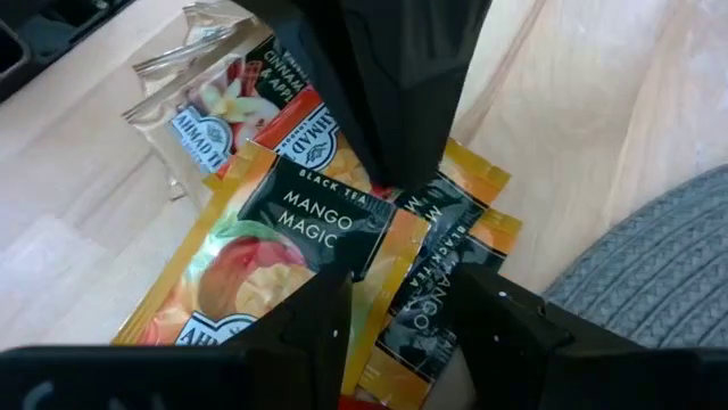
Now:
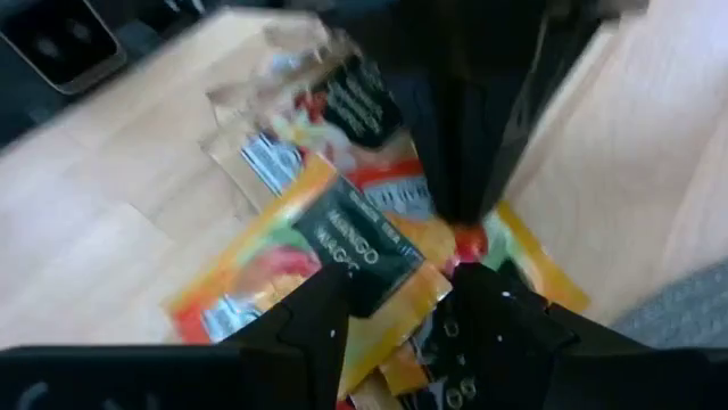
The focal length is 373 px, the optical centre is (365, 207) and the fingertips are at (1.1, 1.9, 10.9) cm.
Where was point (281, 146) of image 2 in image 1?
[211, 119]
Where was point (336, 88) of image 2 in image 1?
[272, 56]
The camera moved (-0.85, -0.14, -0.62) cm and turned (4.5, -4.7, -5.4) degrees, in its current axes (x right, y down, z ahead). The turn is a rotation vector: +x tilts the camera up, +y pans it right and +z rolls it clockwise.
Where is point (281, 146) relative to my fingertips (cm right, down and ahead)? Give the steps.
Same point in image 1: (211, 119)
Lens distortion: small
Without the rotation = (211, 119) rotated by (-4.5, 4.7, 5.4) degrees = (255, 139)
Shift in x = 255 - 281 = -26 px
Pixels from centre = 255 - 365 = -110 px
Depth = (focal length × move right - pixels from centre × move ahead) / shift = (373 × (-0.85) - (-110) × (-0.62)) / (-26) = (-317.05 - 68.2) / (-26) = -385.25 / (-26) = 14.8 cm
Right of the camera = (x - centre x) × depth / focal length = (281 - 365) × 14.8 / 373 = -3.3 cm
Down from the camera = (y - centre y) × depth / focal length = (146 - 207) × 14.8 / 373 = -2.4 cm
From the fingertips = (right, down, depth) - fingertips = (-3.3, -2.4, 14.8) - (1.1, 1.9, 10.9) = (-4.4, -4.3, 3.9) cm
Between the fingers? no
